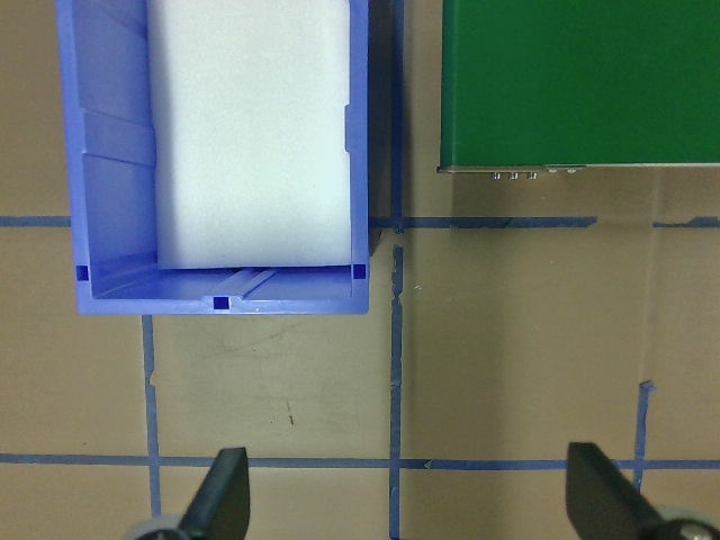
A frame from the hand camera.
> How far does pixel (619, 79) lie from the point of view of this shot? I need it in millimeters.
395
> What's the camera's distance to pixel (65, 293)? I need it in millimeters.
502
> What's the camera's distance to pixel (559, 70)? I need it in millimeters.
396
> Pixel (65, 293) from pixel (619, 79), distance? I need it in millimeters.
521
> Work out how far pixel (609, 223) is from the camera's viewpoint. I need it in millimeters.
477
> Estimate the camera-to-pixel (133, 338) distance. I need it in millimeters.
505
